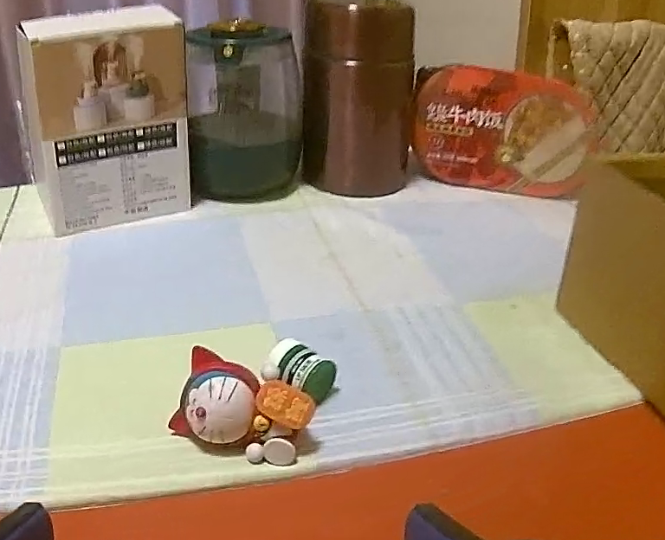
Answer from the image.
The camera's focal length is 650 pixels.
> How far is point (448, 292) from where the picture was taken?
Depth: 50.2 cm.
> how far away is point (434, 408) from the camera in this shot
38.4 cm or so.
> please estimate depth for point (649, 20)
Its depth is about 77.4 cm.
